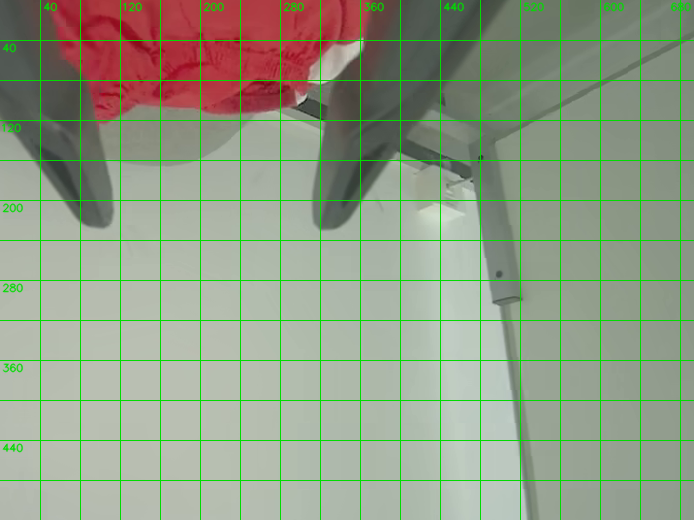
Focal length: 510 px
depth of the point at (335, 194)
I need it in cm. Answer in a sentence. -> The point at (335, 194) appears at a camera distance of 9.4 cm.
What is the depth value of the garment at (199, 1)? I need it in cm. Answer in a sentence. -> Measured from the camera, the garment at (199, 1) is 25.5 cm away.
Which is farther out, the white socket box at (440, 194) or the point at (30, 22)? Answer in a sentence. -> Of the white socket box at (440, 194) and the point at (30, 22), the more remote from the camera is the white socket box at (440, 194).
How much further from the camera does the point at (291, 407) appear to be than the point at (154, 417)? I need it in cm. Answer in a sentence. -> Depth-wise, the point at (291, 407) exceeds the point at (154, 417) by 13.7 cm.
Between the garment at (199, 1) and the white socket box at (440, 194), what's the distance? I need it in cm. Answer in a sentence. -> A string stretched from the garment at (199, 1) to the white socket box at (440, 194) would measure 78.2 cm.
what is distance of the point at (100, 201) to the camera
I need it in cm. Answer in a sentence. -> From the viewpoint of this photo, the point at (100, 201) is 9.2 cm away.
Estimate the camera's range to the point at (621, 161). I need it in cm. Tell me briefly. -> The depth of the point at (621, 161) is 80.5 cm.
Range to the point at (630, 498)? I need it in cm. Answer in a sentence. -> The estimated depth of the point at (630, 498) from the camera is 73.0 cm.
